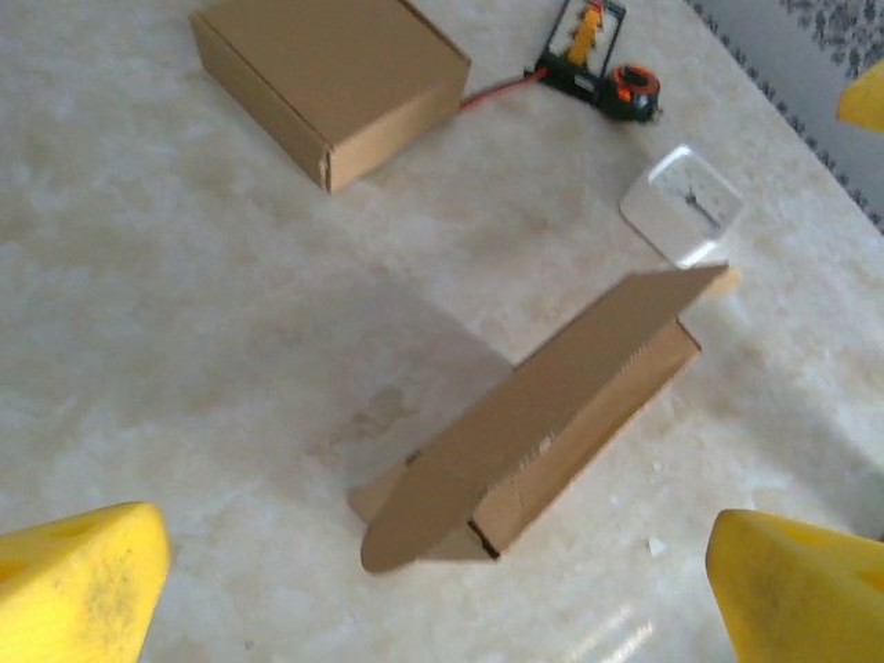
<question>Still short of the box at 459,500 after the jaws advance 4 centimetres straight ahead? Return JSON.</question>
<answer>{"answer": true}</answer>
